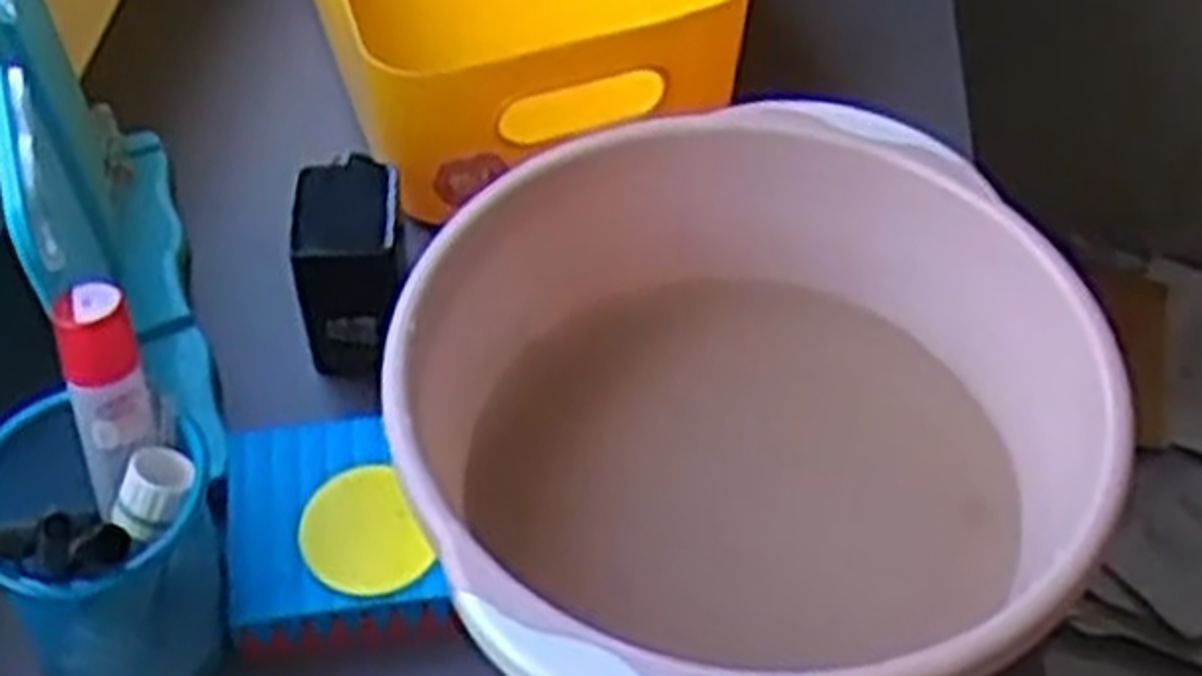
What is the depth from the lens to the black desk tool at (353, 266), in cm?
71.8
